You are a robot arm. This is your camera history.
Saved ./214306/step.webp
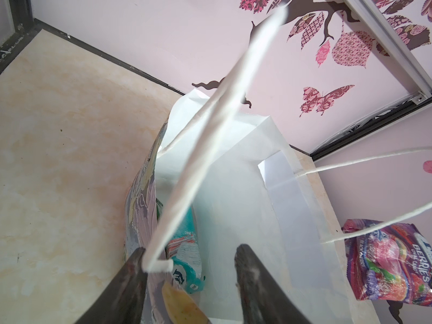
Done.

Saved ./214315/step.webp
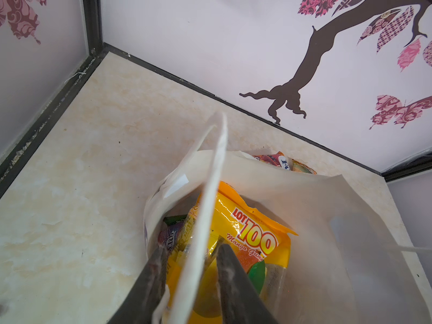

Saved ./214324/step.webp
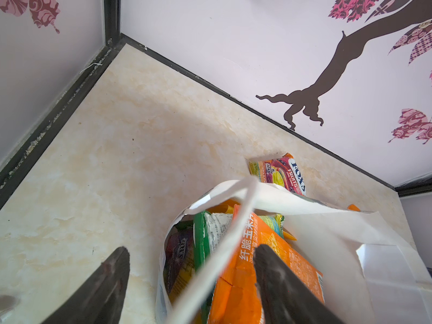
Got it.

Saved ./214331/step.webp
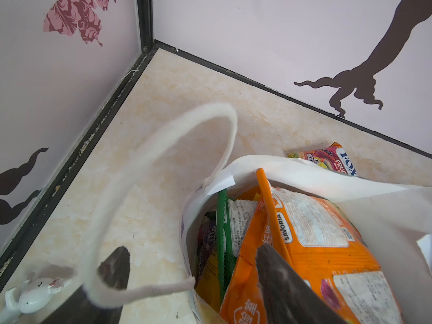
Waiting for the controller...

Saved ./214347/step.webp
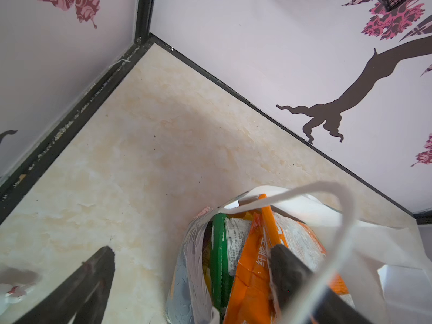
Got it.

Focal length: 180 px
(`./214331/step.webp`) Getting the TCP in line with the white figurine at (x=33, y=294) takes 21.3 centimeters left and 18.1 centimeters down.
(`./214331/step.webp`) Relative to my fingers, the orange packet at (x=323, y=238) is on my right.
